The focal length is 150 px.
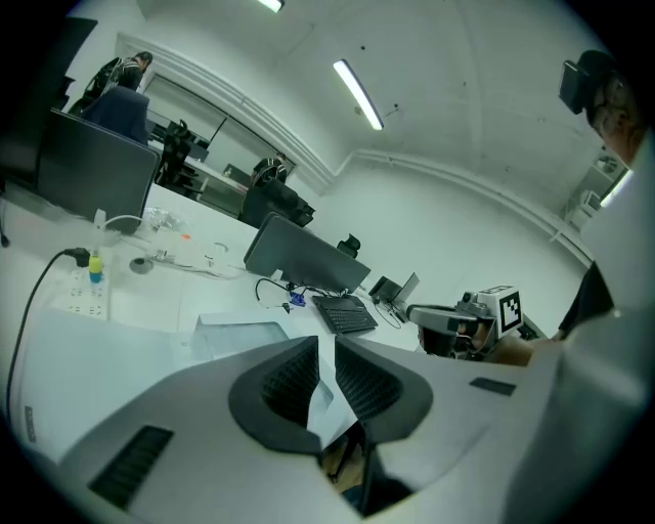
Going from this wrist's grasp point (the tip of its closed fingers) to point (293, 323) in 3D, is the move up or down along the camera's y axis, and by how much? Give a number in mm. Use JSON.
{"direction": "down", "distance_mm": 119}

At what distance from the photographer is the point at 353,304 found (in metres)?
0.937

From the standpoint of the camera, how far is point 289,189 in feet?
4.239

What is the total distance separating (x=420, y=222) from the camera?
7.437 ft

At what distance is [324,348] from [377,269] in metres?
2.225

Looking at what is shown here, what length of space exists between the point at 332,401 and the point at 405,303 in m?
2.037

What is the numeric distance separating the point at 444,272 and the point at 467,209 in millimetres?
1091

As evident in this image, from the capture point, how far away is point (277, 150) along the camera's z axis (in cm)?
295.8

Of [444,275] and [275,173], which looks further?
[275,173]

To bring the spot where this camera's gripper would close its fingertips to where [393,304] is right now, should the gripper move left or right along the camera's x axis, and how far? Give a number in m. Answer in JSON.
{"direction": "right", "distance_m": 0.771}

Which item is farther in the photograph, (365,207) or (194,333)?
(365,207)

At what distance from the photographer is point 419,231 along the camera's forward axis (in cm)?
224.5

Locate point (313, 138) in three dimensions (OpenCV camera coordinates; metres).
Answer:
(-0.291, -2.768, 2.897)

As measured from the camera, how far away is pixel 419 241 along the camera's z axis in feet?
7.264

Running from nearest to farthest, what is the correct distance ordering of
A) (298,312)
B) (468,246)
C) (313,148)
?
(298,312), (468,246), (313,148)

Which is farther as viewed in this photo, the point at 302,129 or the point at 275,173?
the point at 302,129

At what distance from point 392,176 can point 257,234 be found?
323.1 cm

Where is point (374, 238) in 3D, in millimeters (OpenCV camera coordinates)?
(857, -431, 2715)

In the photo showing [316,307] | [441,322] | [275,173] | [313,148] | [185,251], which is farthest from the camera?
[313,148]

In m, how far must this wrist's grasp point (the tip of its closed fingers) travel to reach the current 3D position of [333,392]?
0.283

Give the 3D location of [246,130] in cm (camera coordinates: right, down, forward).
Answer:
(-163.9, -269.6, 236.0)

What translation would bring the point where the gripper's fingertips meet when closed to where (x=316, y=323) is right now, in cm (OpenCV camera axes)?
(-4.8, 19.0, 47.8)

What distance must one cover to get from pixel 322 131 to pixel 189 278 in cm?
394.2

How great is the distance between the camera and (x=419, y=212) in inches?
91.14

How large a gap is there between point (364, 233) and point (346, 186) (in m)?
1.467

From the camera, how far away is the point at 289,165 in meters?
3.281

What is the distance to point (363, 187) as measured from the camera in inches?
124.84
